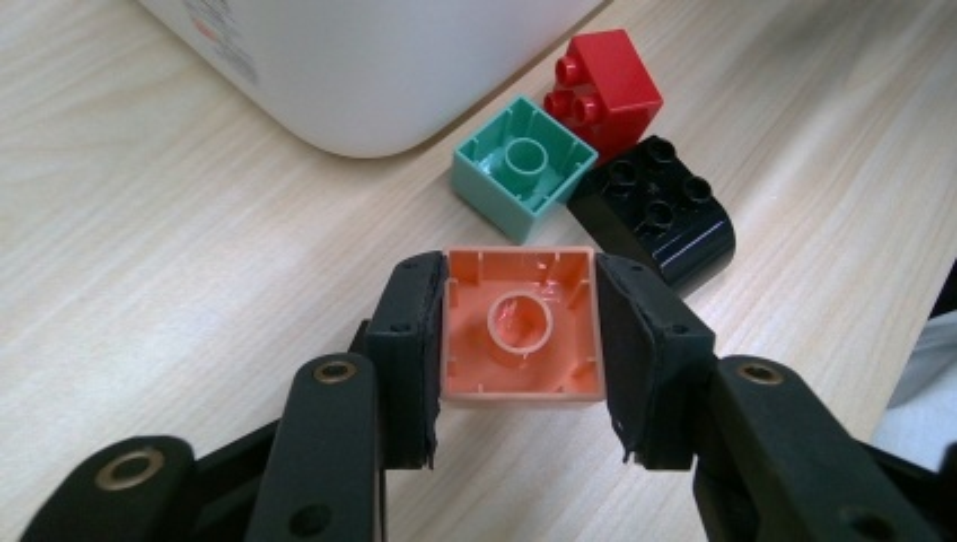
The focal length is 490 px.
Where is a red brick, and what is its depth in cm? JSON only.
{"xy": [603, 86], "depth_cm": 14.7}
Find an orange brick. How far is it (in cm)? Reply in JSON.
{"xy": [520, 328], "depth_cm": 9.7}
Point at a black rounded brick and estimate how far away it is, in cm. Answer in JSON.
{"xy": [657, 208], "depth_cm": 14.4}
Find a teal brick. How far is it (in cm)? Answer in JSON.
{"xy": [524, 165], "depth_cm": 15.3}
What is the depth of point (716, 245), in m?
0.15
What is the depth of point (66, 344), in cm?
13.2
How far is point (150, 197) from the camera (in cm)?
15.1
